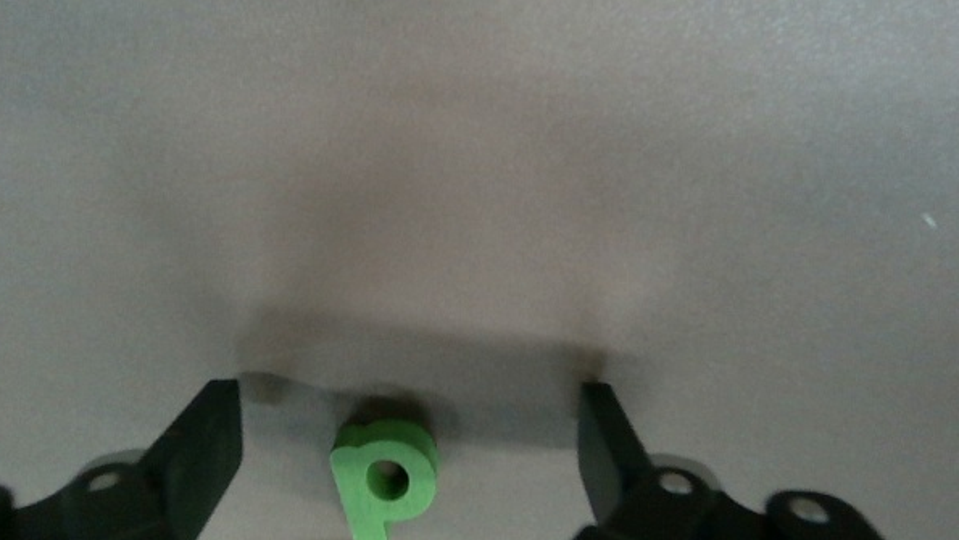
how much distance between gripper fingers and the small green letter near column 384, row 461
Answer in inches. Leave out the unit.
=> 0.5
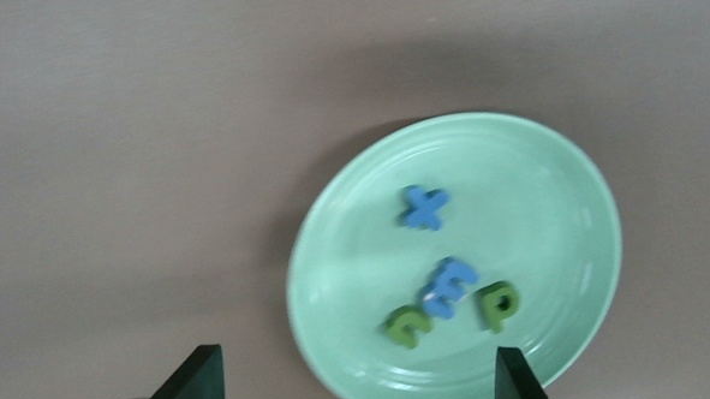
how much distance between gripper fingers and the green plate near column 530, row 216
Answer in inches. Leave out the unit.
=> 6.7
